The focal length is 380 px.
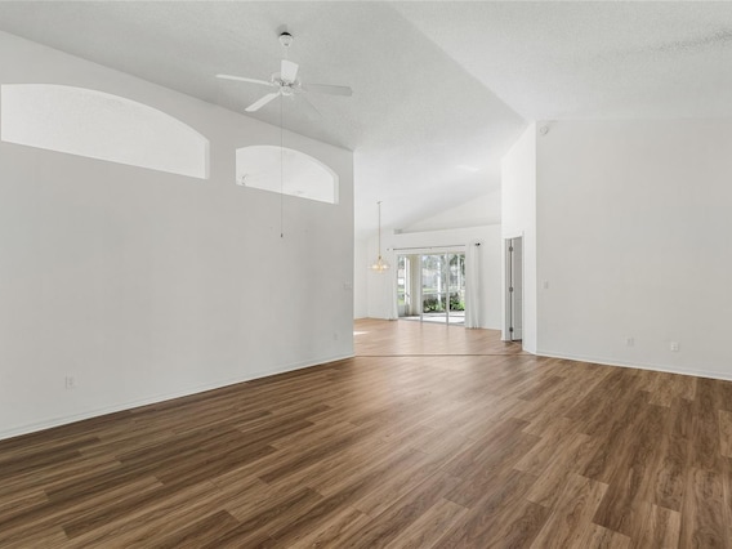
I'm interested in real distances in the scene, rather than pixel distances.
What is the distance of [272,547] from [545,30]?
4.49 m

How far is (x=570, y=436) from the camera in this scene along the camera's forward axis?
122 inches

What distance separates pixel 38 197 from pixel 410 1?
3761mm

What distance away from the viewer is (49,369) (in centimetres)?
359

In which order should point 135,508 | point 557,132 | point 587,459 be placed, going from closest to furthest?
point 135,508 → point 587,459 → point 557,132

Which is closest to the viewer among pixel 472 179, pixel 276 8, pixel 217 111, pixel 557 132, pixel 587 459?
pixel 587 459

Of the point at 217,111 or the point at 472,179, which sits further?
the point at 472,179

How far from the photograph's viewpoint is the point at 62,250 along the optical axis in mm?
3667

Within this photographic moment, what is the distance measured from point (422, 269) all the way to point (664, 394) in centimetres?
784

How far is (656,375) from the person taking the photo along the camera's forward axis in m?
4.90

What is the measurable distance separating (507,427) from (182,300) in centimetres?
368

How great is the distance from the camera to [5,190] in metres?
3.39

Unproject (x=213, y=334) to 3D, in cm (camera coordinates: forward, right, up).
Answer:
(471, -184, -73)

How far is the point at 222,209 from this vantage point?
4816mm

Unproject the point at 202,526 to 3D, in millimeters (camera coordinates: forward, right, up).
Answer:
(2096, -874, -1358)

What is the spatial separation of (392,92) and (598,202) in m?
3.50

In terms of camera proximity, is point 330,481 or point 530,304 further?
point 530,304

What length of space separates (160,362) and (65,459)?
1382mm

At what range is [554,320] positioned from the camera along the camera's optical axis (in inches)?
237

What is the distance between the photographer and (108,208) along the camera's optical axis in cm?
394

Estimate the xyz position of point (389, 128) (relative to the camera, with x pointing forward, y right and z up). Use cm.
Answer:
(573, 37, 220)

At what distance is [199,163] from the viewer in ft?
16.2

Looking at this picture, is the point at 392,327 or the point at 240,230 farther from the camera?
the point at 392,327
